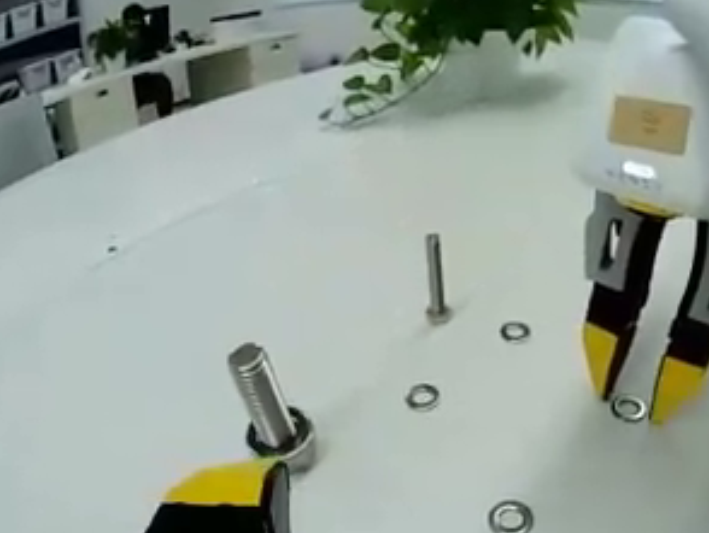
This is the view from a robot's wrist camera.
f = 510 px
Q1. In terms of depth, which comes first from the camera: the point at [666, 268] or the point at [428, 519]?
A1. point at [428, 519]

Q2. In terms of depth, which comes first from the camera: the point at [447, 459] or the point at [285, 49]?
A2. point at [447, 459]

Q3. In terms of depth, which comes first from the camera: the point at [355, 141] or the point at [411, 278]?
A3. point at [411, 278]

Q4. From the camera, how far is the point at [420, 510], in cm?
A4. 21.1

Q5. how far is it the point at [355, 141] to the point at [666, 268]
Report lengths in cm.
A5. 46.7

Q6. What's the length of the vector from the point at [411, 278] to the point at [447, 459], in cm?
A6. 16.8

